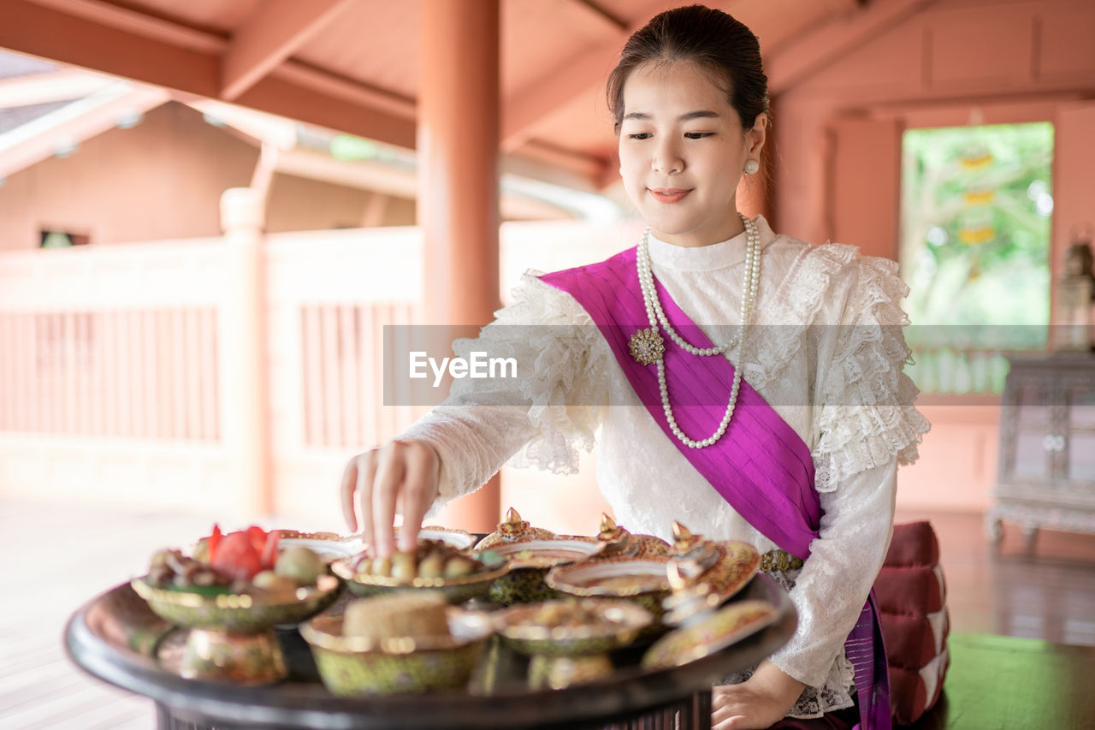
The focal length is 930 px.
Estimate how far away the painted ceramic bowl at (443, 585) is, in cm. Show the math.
Edges: (330, 565), (507, 573)
True size ≈ 15.6 cm
Size in pixels = √((507 − 330)² + (573 − 565)²) = 177 px
Distance = focal length × true size / size in pixels = 930 × 15.6 / 177 = 82.0 cm
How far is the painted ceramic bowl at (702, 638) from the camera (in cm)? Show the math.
Edges: (642, 665), (773, 605)
True size ≈ 10.7 cm
Size in pixels = √((773 − 642)² + (665 − 605)²) = 144 px
Distance = focal length × true size / size in pixels = 930 × 10.7 / 144 = 69.1 cm
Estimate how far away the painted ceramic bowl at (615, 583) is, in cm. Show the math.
Edges: (547, 584), (669, 584)
True size ≈ 11.2 cm
Size in pixels = 669 − 547 = 122 px
Distance = focal length × true size / size in pixels = 930 × 11.2 / 122 = 85.4 cm
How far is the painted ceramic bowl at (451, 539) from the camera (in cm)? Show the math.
Edges: (420, 530), (474, 543)
True size ≈ 6.3 cm
Size in pixels = √((474 − 420)² + (543 − 530)²) = 56 px
Distance = focal length × true size / size in pixels = 930 × 6.3 / 56 = 104.6 cm
